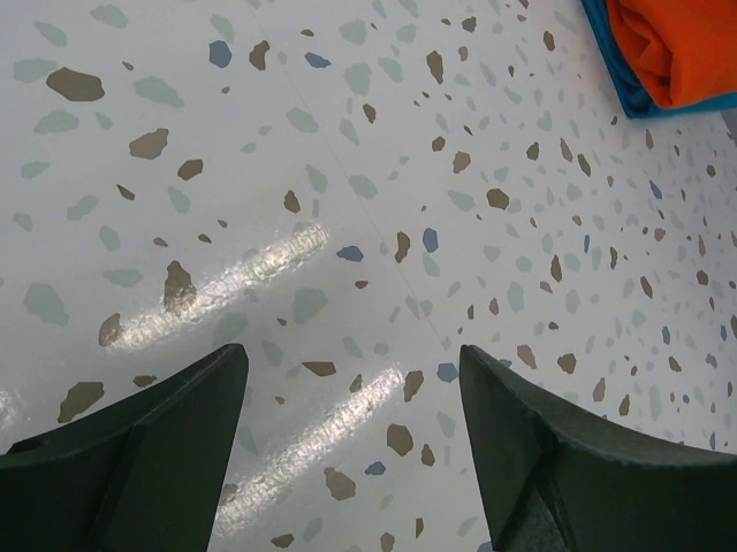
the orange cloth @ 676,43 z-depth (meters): 0.36
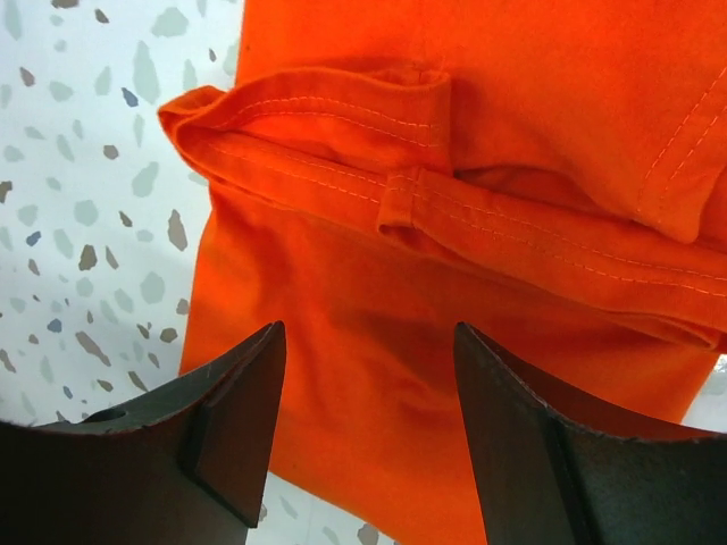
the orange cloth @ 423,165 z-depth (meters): 0.14
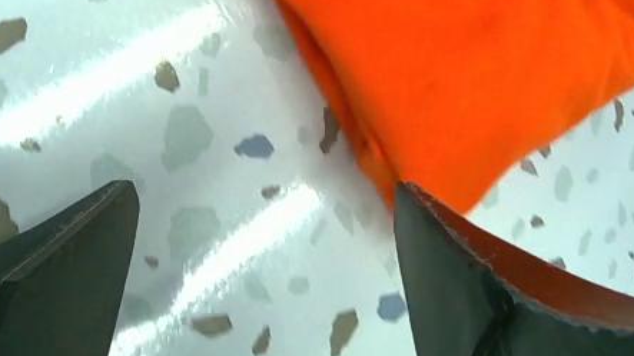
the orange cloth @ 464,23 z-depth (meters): 0.22
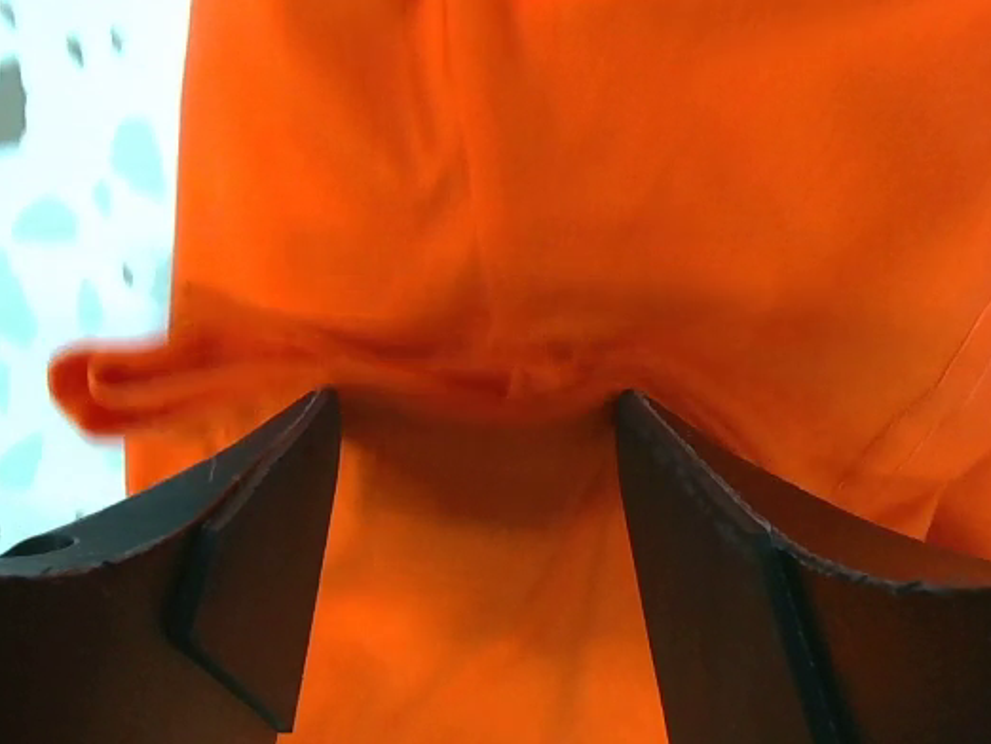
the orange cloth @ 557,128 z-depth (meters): 0.14
